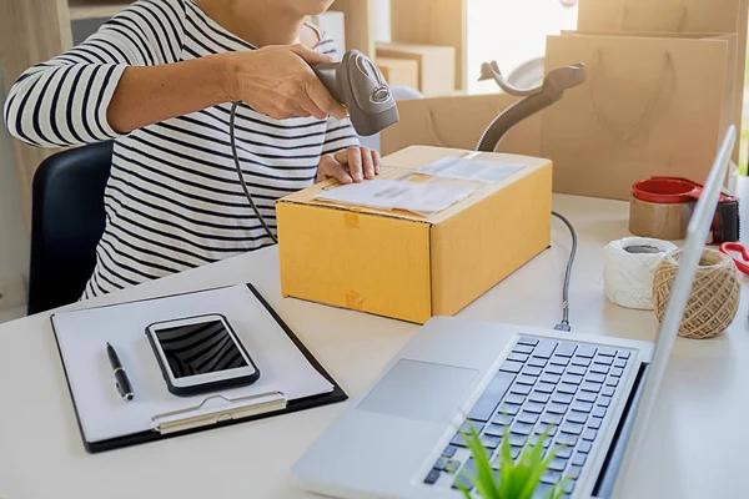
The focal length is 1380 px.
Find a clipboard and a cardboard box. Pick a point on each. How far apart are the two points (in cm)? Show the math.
Clipboard: pixel (210, 403), depth ~ 123.5 cm
Cardboard box: pixel (413, 243), depth ~ 139.1 cm
Offset in the image plane ~ 23.5 cm
Depth offset = 139.1 - 123.5 = 15.6 cm
Straight-line distance = sqrt(offset in the image plane**2 + depth offset**2) = sqrt(23.5**2 + 15.6**2) = 28.2 cm
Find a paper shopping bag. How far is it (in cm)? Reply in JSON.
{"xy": [638, 110], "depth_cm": 180.2}
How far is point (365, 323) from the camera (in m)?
1.427
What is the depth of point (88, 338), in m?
1.378
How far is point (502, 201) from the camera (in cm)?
149.9
